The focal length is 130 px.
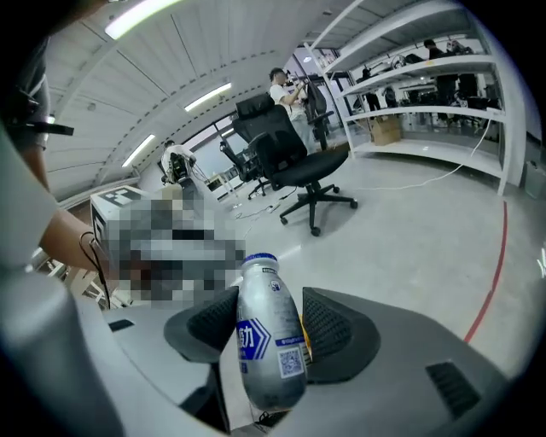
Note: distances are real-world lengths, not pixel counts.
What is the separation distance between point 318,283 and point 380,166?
5.185 ft

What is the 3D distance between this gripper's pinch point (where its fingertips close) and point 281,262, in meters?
0.78

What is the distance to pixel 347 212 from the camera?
3.015 ft

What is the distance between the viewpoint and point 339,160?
742mm

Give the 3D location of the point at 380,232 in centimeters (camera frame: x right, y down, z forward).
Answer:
(65.3, 7.3, 65.0)

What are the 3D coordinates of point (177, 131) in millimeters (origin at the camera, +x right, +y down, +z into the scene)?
(-3054, -2864, 3107)

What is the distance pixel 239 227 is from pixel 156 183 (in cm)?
434.4

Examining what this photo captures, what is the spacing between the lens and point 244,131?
90.5 centimetres

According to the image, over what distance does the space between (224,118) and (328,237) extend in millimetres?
4881

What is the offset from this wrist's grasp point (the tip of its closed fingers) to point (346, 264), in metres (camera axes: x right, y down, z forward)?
(0.405, 0.181, 0.511)

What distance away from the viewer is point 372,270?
20.43 inches

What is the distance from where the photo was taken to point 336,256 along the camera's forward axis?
685 millimetres

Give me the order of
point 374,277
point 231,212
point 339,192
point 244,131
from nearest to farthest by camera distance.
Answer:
point 374,277, point 244,131, point 339,192, point 231,212

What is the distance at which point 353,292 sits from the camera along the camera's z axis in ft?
1.61

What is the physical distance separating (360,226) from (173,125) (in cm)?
485.2

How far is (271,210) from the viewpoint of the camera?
1.57 m

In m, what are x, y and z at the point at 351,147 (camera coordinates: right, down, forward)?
(1.247, -1.156, 1.681)

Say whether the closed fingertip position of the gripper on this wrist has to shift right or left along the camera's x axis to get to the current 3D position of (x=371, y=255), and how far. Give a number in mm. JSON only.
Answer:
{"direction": "right", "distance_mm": 535}

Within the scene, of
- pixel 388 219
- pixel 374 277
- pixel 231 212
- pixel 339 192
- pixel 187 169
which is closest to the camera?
pixel 374 277

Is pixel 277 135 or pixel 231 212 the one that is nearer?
pixel 277 135

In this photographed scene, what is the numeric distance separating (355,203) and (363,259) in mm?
483

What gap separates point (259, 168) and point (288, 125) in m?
1.21

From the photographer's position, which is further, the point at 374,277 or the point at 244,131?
the point at 244,131

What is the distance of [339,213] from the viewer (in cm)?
96.1

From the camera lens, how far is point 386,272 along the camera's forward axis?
18.52 inches

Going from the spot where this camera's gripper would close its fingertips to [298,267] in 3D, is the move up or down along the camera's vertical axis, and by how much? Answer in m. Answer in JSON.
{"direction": "down", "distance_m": 0.234}
